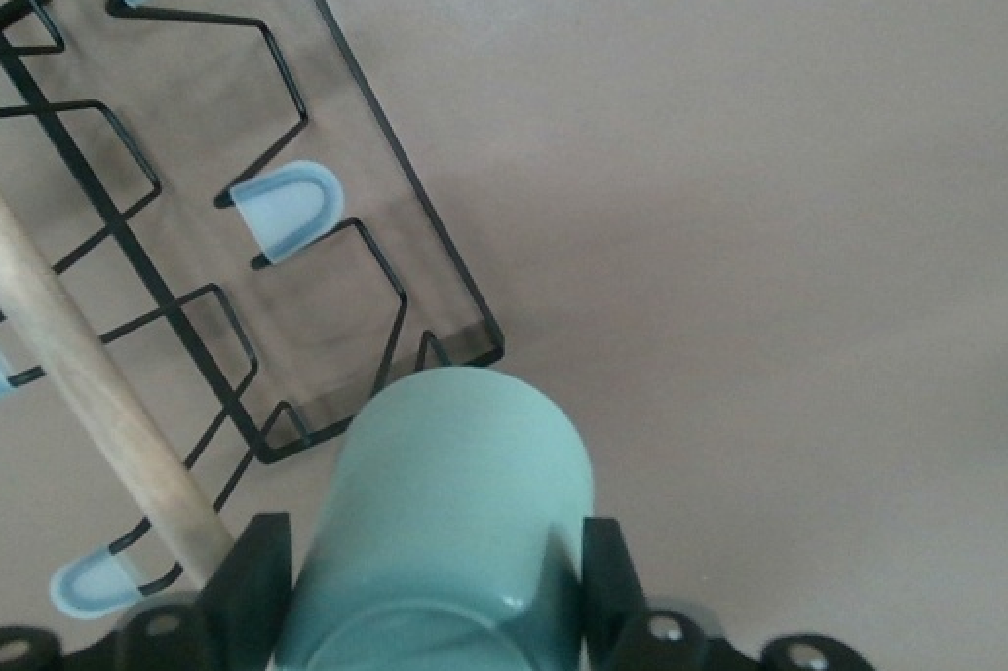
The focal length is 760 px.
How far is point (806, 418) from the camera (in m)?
0.362
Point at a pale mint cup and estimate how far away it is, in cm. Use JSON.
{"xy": [437, 588], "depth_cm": 12.9}
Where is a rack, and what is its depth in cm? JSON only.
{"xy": [252, 276], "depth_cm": 34.5}
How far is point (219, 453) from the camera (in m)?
0.372
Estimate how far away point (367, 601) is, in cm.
13.0
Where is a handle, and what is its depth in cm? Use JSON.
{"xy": [38, 315], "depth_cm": 16.0}
